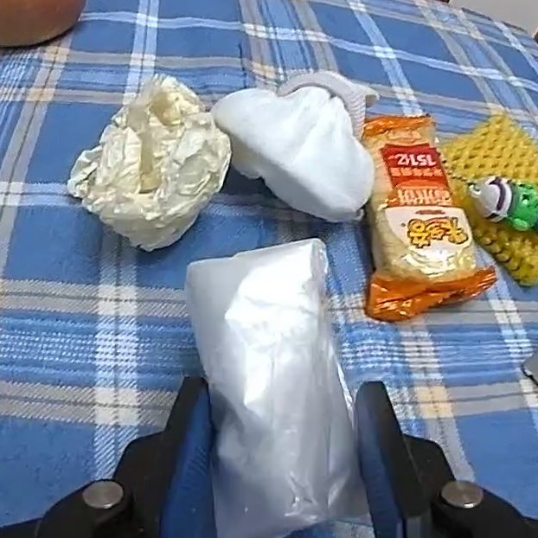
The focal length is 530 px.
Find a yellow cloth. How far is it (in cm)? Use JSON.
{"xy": [496, 148], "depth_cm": 25.3}
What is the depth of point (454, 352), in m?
0.19
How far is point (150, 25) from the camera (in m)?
0.28
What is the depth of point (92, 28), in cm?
26.9
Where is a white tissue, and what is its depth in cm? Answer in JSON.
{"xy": [159, 160], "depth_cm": 16.0}
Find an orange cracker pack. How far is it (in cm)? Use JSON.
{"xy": [419, 230], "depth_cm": 19.2}
